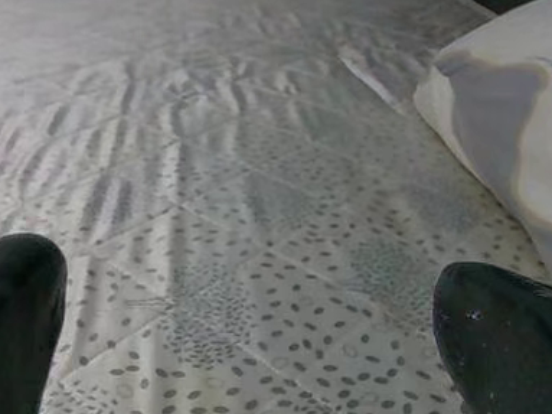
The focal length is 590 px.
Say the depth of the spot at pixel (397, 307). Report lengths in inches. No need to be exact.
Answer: The spot at pixel (397, 307) sits about 17 inches away.
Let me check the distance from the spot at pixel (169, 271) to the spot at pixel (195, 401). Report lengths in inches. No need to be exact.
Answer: It's about 5 inches.
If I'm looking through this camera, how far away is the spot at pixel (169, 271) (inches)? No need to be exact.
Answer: The depth is 18 inches.
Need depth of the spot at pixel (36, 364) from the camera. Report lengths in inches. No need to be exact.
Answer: It's 3 inches away.
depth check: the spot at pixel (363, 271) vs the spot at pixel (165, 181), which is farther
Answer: Farther: the spot at pixel (165, 181)
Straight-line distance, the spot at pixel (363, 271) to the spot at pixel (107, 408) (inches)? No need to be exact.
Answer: Just about 9 inches.
